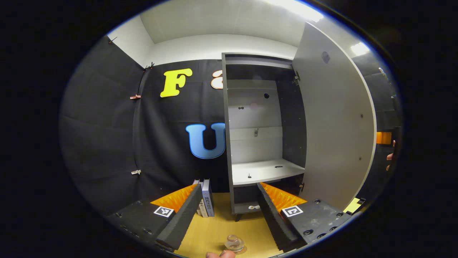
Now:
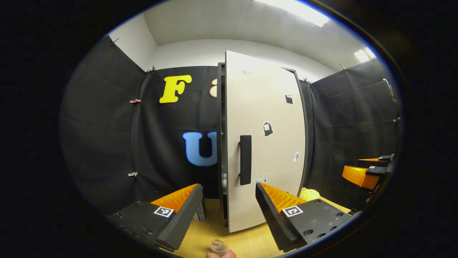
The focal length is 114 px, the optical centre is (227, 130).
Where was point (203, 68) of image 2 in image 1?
[203, 61]
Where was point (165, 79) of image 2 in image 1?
[165, 73]
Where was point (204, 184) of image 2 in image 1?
[211, 178]
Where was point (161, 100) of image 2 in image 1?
[162, 94]
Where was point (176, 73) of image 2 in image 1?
[176, 67]
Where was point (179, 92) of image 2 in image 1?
[180, 85]
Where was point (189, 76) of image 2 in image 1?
[189, 70]
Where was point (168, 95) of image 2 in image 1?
[169, 89]
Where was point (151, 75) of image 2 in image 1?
[151, 70]
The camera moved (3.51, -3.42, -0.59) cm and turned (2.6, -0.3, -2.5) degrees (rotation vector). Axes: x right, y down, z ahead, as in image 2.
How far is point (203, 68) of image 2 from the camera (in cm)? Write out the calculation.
In image 1: (203, 61)
Lens distortion: too large to triangulate
Depth ≈ 93.2 cm
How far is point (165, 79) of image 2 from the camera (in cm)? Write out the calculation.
In image 1: (165, 73)
Lens distortion: too large to triangulate
Depth ≈ 84.9 cm
